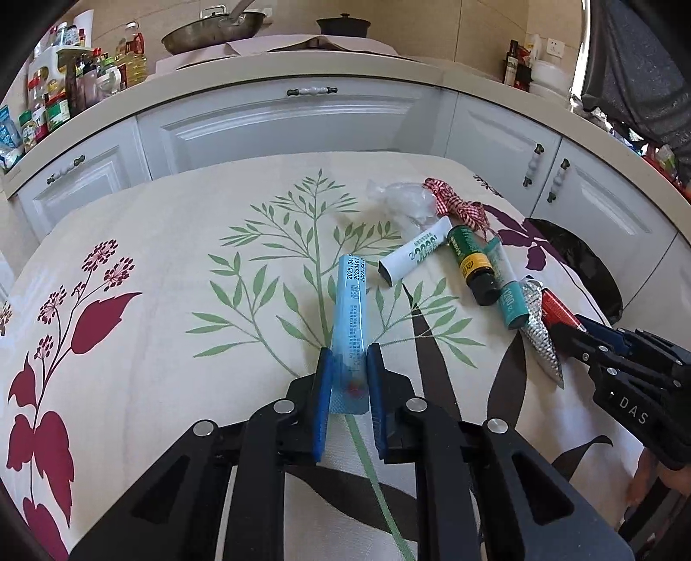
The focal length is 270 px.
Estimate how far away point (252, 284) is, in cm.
17.4
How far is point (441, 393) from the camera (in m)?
0.130
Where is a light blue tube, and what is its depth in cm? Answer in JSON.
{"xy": [349, 392], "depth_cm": 11.4}
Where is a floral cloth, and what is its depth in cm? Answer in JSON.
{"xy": [178, 300], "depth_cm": 15.9}
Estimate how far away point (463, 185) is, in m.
0.312
